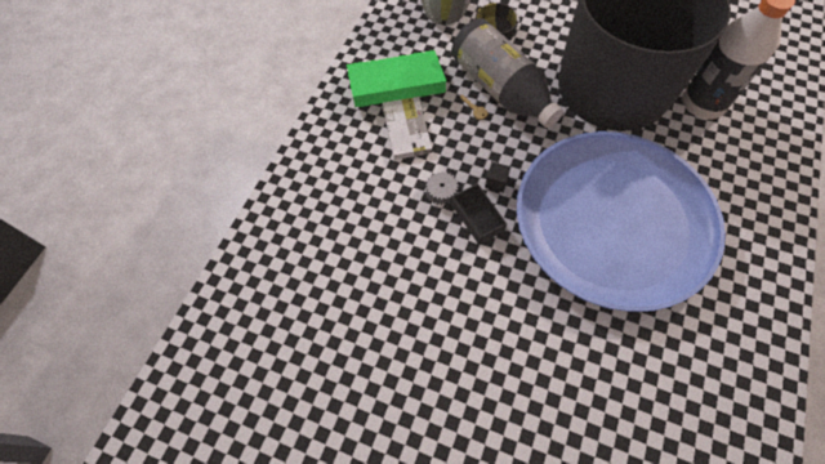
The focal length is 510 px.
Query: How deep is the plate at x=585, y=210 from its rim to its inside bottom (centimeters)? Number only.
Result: 2
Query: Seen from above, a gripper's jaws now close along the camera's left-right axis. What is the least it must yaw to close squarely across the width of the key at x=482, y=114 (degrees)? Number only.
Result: 35
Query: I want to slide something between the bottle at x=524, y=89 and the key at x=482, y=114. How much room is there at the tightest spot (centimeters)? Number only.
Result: 2
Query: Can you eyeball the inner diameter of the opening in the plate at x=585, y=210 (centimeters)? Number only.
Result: 23
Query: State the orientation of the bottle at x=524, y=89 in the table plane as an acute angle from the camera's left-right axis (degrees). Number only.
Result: 54
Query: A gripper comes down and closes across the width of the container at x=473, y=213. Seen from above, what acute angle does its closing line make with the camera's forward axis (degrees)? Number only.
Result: 61
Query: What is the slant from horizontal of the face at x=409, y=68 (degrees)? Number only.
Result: 9
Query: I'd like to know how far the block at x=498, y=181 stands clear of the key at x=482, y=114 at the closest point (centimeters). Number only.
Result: 8
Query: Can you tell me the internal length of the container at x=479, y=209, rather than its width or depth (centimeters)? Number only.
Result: 6
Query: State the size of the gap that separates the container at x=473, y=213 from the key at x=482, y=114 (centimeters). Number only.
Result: 11
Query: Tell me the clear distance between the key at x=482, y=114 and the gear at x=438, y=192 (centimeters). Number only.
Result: 11
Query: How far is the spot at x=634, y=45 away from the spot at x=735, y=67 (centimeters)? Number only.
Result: 16
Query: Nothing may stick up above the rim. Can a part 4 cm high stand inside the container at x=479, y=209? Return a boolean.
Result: False
